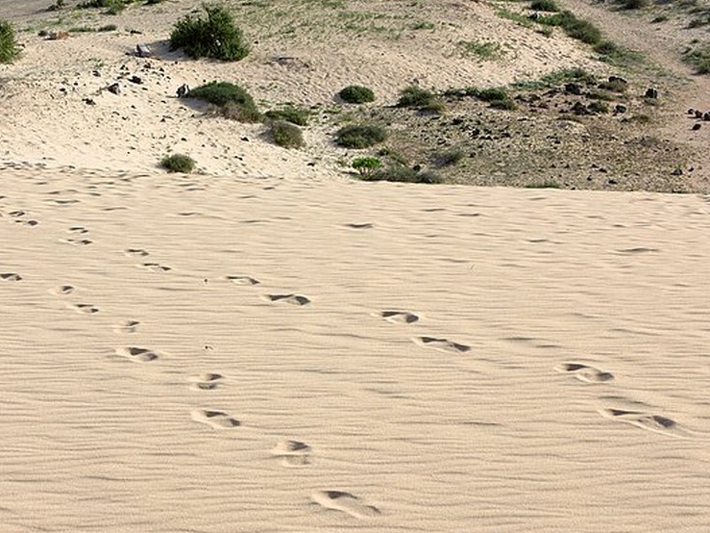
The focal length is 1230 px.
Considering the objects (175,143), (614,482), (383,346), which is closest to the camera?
(614,482)

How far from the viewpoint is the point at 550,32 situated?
33.9m

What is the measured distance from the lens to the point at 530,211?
12484mm

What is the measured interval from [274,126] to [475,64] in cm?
856

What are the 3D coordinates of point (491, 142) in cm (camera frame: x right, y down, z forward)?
(254, -230, 2315)

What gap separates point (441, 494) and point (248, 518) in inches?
32.5

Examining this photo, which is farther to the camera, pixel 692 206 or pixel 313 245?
pixel 692 206

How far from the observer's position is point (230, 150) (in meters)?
21.5

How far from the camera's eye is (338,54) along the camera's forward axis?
29.1 meters

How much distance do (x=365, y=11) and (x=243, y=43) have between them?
552cm

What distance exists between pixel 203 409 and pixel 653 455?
2185 mm

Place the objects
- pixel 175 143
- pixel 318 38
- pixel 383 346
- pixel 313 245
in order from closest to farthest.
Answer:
pixel 383 346 → pixel 313 245 → pixel 175 143 → pixel 318 38

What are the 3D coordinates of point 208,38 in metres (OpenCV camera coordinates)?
(-3.39, -5.24, 28.36)

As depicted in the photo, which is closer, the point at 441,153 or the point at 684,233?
the point at 684,233

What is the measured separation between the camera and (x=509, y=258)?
1002 cm

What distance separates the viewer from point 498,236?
11.0 metres

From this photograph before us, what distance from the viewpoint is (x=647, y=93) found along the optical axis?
28.0m

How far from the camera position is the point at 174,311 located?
8.15 metres

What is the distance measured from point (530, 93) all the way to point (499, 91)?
936 millimetres

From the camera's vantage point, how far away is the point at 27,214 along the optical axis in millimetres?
11815

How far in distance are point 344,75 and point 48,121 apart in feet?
28.9

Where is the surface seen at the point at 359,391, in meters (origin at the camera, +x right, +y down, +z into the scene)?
(0.03, 0.66, 6.50)

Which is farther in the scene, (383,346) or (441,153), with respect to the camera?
(441,153)
